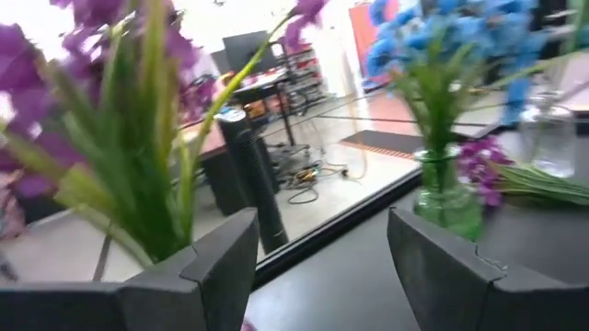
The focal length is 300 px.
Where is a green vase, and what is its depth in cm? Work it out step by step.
Position in the image: (448, 206)
Opposite edges: (418, 193), (473, 193)
Size in pixels = 473 − 418 = 55 px
Real size ≈ 6.0 cm
Depth = focal length × real size ÷ size in pixels = 300 × 6.0 ÷ 55 = 32.7 cm
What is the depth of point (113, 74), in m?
0.144
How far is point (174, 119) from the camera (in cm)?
16.4
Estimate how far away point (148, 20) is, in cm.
14.7
